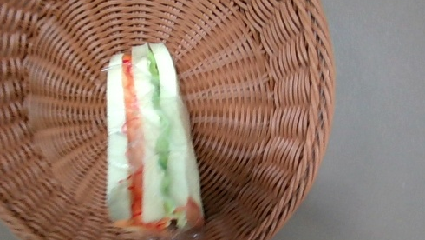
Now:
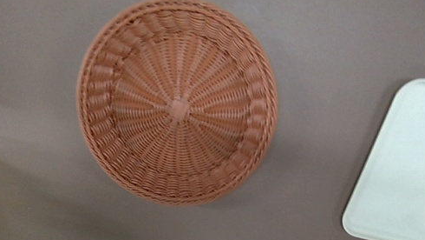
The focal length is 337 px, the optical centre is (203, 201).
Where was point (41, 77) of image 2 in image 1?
out of view
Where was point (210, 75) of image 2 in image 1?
[214, 66]
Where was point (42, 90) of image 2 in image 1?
out of view
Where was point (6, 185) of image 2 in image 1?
out of view
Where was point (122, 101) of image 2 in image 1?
[45, 59]
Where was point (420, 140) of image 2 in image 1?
out of view
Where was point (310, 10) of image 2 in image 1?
out of view
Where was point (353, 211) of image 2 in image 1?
out of view
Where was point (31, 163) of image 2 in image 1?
out of view
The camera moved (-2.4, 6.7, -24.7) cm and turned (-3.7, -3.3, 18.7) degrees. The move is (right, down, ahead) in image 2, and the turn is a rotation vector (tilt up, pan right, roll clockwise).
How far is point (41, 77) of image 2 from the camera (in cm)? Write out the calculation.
In image 1: out of view, so can't triangulate
Depth by eye: about 54.2 cm
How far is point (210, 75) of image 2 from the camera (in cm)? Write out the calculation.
In image 1: (214, 66)
Lens distortion: small
With the camera's turn undone = (214, 66) rotated by (3.7, 3.3, -18.7) degrees = (185, 41)
Shift in y = 41 - 75 = -34 px
Pixels from centre = 41 - 201 = -160 px
Depth = (focal length * move down - pixels from centre * move ahead) / shift = (337 * 6.7 - (-160) * (-24.7)) / (-34) = (2257.9 - 3952) / (-34) = -1694.1 / (-34) = 49.8 cm
